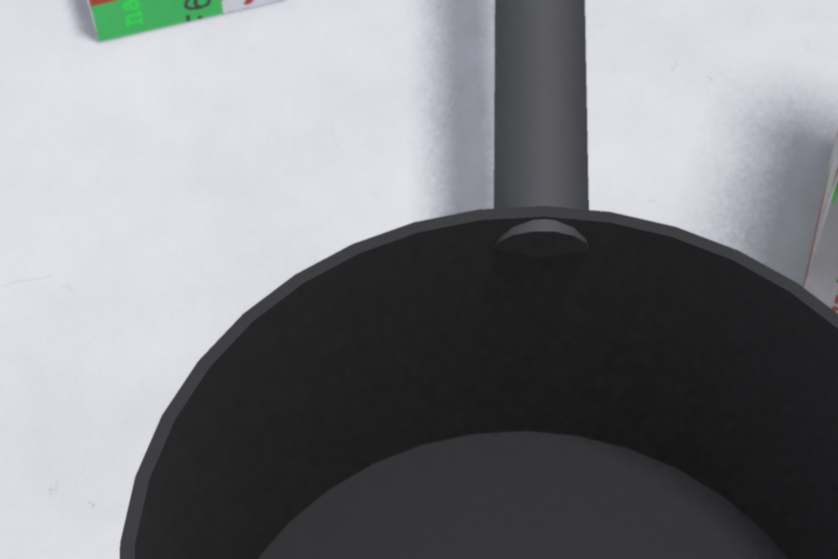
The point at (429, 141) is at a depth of 53 centimetres.
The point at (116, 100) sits 54 centimetres from the camera.
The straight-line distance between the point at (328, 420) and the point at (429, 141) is 13 centimetres.
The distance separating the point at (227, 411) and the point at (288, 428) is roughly 3 centimetres.
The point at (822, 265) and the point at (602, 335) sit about 8 centimetres from each other.
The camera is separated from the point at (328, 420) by 43 centimetres.
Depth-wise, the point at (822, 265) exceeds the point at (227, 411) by 9 centimetres.
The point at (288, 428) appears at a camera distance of 42 centimetres.
